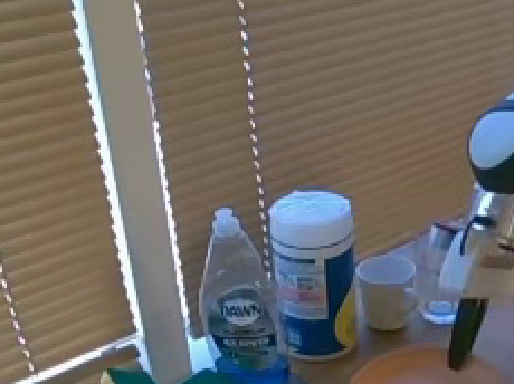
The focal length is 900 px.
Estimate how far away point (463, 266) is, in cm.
102.9
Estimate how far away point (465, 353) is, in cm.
112.7
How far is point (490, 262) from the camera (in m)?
1.088
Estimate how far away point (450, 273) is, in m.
1.035
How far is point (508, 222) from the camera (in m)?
1.070
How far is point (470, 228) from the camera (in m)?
1.029
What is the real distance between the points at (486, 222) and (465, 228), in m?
0.049
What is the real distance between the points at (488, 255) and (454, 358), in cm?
14.4
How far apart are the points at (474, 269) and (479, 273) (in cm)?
2.0
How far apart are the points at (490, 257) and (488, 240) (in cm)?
3.8
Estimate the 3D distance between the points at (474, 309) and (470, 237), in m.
0.111
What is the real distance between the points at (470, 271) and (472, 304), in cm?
8.5
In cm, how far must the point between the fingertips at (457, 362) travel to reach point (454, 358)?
1.0
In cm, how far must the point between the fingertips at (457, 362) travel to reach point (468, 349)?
2.5
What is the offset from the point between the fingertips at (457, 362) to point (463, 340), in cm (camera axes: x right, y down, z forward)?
0.7, -2.9, -1.8
